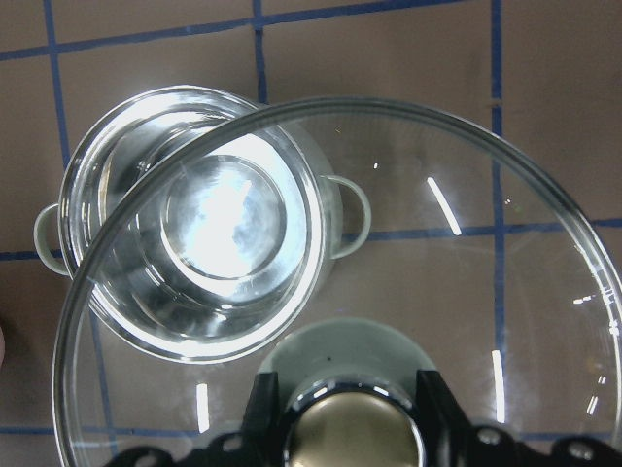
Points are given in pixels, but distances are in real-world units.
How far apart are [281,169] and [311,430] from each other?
0.340 m

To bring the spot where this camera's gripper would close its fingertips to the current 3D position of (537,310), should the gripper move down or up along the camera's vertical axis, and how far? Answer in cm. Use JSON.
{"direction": "down", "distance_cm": 2.5}

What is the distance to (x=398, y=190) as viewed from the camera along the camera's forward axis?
47.7cm

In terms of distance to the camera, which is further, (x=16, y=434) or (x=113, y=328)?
(x=16, y=434)

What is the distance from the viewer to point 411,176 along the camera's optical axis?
0.473m

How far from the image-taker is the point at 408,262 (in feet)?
1.599

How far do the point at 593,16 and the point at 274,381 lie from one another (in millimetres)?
471

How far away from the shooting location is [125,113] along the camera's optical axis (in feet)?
1.227

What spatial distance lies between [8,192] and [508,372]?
2.045 feet

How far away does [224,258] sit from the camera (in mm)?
473

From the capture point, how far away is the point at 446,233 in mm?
477

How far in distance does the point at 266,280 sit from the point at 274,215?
6.8 centimetres

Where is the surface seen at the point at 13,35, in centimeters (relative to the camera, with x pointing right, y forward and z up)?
(-35.2, 51.7, 22.6)

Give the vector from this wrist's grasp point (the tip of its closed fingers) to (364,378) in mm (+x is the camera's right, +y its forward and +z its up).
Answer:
(4, -26, 16)

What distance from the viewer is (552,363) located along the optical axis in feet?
1.576

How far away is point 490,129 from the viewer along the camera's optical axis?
45.6cm

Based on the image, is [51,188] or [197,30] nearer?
[197,30]

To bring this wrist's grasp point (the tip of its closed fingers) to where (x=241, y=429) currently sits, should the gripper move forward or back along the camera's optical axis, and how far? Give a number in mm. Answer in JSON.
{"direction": "back", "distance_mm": 38}

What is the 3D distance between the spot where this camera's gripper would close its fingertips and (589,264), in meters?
0.115

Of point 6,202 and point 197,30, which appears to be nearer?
point 197,30

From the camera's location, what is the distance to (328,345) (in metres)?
0.151

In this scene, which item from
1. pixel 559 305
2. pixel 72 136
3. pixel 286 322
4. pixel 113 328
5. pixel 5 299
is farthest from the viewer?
pixel 5 299

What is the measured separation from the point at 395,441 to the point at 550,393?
0.444 m

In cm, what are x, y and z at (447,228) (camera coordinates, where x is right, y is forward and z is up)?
(13.8, 47.6, 0.3)

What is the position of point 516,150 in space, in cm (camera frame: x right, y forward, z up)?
(8.4, 18.9, 3.4)

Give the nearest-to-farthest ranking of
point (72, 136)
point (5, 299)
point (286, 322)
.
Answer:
1. point (286, 322)
2. point (72, 136)
3. point (5, 299)

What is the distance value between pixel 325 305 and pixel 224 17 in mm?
331
